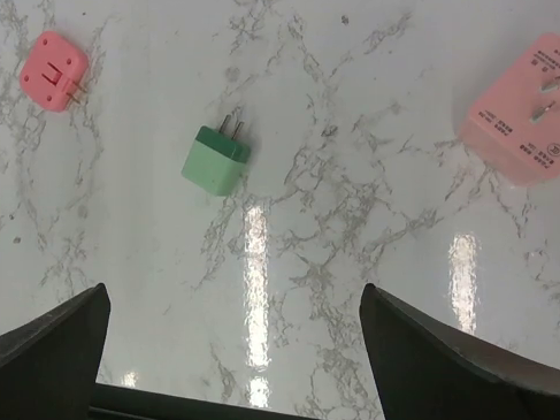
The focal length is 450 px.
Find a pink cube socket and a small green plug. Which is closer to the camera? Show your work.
Pink cube socket: pixel (543, 113), depth ≈ 24.1 cm
Small green plug: pixel (219, 158), depth ≈ 35.1 cm
Compare the depths: 24.1 < 35.1
Answer: pink cube socket
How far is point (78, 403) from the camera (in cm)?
12.2
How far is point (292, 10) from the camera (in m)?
0.35
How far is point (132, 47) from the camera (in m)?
0.41
